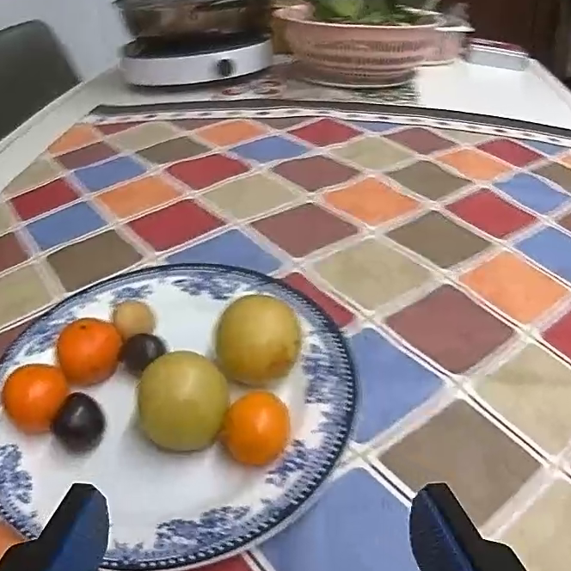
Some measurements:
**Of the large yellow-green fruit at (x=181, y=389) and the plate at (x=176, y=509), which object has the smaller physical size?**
The large yellow-green fruit

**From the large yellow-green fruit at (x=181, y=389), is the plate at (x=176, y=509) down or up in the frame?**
Down

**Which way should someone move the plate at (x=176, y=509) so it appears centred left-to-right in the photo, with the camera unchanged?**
Right

